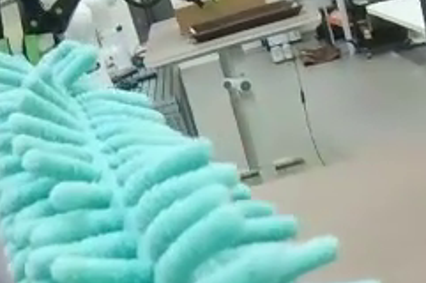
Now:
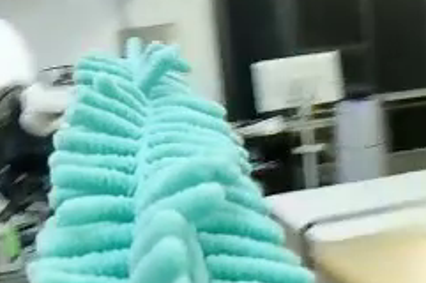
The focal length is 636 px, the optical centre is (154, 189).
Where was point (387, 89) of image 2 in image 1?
out of view
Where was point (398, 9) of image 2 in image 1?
out of view
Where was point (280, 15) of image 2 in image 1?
out of view
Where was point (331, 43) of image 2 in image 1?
out of view
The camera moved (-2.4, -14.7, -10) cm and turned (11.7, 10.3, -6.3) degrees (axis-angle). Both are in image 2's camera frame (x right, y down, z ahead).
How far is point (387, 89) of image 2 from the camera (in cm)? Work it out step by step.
Match in image 1: out of view, so can't triangulate
Depth by eye ≈ 664.6 cm
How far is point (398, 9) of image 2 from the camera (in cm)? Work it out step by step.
Match in image 1: out of view, so can't triangulate
Depth by eye ≈ 641.3 cm
